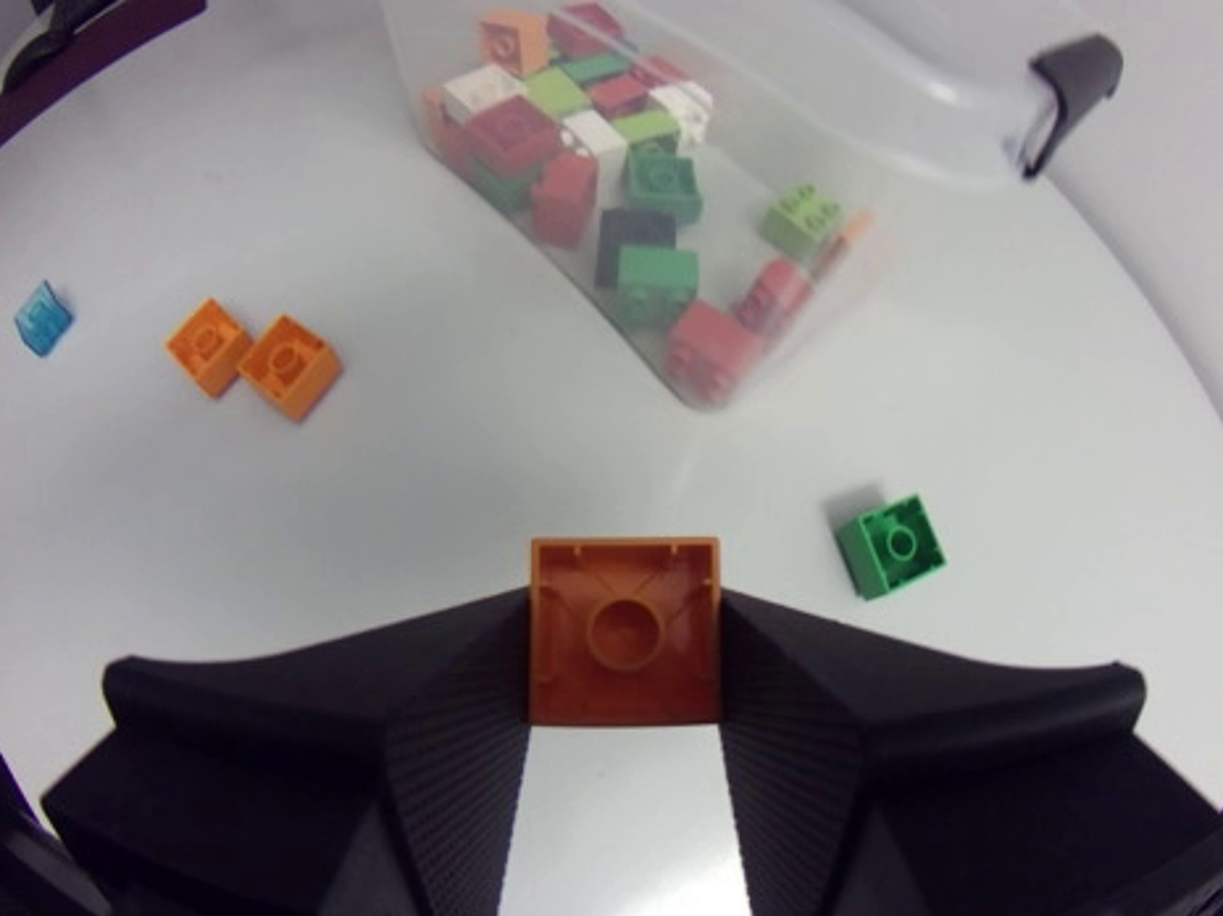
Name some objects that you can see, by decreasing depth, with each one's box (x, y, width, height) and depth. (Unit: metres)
- green toy brick: [836, 497, 108, 103]; 0.218 m
- red toy brick: [531, 153, 66, 94]; 0.208 m
- red toy brick: [665, 300, 98, 103]; 0.205 m
- red toy brick: [466, 97, 97, 79]; 0.204 m
- lime green toy brick: [615, 245, 85, 81]; 0.197 m
- white toy brick: [442, 63, 84, 61]; 0.185 m
- lime green toy brick: [526, 66, 66, 52]; 0.159 m
- lime green toy brick: [626, 153, 79, 71]; 0.151 m
- red toy brick: [734, 258, 79, 79]; 0.148 m
- lime green toy brick: [613, 111, 68, 44]; 0.139 m
- red toy brick: [587, 74, 60, 44]; 0.136 m
- clear plastic bin: [381, 0, 713, 408]; 0.133 m
- green toy brick: [558, 53, 71, 34]; 0.131 m
- red toy brick: [547, 3, 76, 55]; 0.122 m
- lime green toy brick: [760, 184, 82, 79]; 0.120 m

